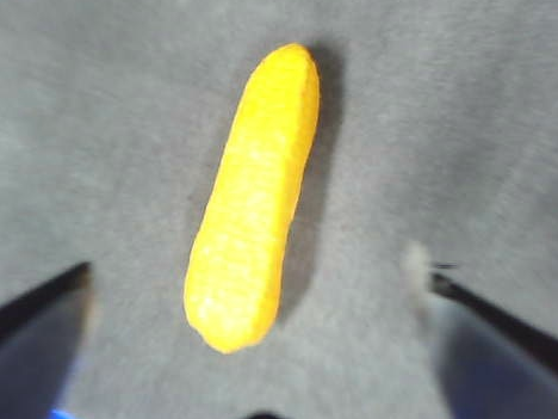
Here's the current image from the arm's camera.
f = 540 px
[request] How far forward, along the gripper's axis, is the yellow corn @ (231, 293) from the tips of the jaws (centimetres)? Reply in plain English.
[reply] 7.1cm forward.
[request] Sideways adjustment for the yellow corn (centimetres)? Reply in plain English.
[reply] About 1.0cm left.
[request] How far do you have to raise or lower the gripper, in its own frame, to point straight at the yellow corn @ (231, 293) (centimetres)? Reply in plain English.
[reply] Move 5.3cm down.
